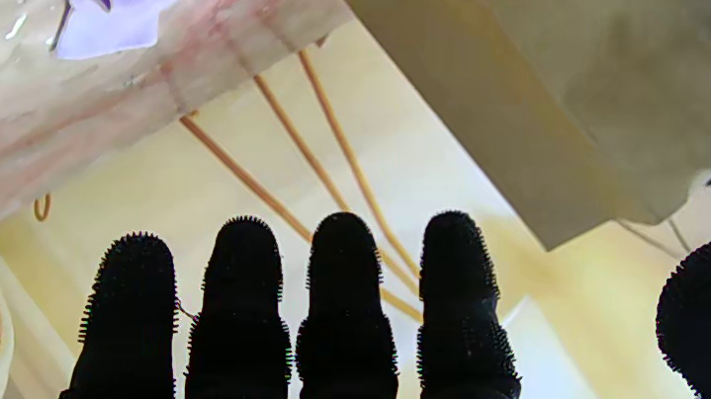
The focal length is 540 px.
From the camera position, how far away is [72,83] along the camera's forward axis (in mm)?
323

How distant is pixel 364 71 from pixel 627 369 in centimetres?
52.7

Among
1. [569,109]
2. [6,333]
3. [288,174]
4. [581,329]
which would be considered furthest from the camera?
[581,329]

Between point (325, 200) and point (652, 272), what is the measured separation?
0.503 metres

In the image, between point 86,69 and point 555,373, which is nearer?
point 86,69

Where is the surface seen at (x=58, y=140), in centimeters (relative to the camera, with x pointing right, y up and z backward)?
(-21.6, 4.3, -39.2)

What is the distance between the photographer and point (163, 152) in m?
0.589

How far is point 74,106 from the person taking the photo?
35.2 centimetres

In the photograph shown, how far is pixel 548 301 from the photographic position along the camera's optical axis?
719mm

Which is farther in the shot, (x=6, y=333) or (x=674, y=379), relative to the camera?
(x=674, y=379)

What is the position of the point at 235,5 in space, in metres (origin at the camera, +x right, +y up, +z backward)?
(-0.083, 0.135, -0.371)

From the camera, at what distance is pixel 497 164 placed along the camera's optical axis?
0.376 metres

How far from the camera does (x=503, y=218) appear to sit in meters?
0.740

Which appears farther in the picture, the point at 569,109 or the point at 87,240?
the point at 87,240

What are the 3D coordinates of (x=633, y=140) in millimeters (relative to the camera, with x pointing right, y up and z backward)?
(163, 35, -316)

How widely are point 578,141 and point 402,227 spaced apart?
0.390 metres

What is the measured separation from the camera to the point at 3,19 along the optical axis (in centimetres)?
22.8

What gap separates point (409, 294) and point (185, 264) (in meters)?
0.265

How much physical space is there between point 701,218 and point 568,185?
2.276 ft

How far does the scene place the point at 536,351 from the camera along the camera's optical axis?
2.266ft

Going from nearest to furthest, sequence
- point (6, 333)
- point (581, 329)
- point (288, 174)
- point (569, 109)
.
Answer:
point (569, 109) < point (6, 333) < point (288, 174) < point (581, 329)

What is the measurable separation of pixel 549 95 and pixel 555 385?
497 mm

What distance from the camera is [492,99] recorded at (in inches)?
13.47
